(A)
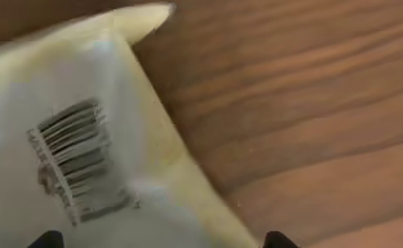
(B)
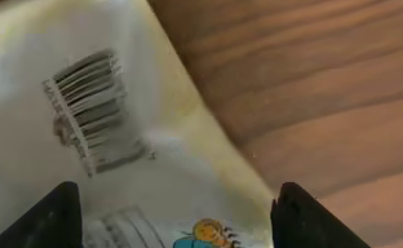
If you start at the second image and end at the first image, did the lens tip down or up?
up
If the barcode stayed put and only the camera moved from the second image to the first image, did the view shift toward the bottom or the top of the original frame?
the top
